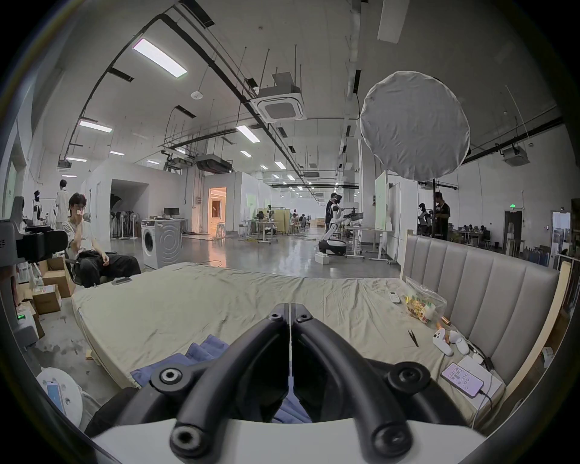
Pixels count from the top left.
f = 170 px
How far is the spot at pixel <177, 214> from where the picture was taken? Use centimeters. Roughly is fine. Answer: 648 centimeters
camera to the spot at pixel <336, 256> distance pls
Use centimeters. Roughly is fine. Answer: 409 centimeters
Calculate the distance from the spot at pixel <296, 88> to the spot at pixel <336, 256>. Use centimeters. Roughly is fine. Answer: 392 centimeters
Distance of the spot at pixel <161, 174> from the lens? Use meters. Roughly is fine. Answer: 5.85 meters
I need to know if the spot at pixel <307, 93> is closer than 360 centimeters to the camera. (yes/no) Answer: no
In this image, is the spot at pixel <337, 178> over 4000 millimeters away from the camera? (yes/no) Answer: yes
